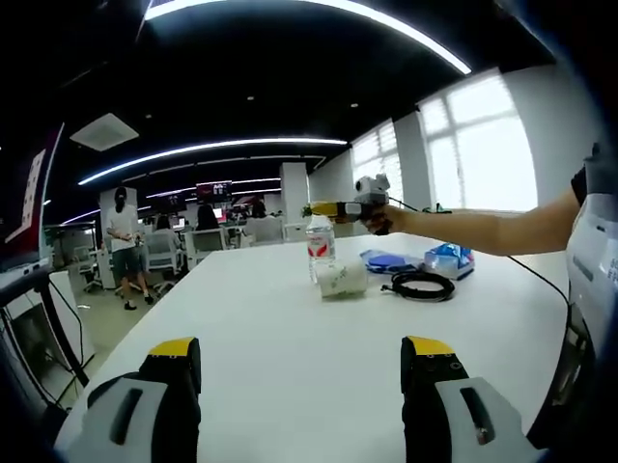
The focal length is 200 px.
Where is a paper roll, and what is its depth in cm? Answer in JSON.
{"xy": [340, 277], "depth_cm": 34.0}
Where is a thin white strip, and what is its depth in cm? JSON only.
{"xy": [296, 140], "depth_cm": 450.5}
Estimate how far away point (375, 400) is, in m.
0.131
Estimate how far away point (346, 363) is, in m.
0.191
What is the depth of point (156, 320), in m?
0.267
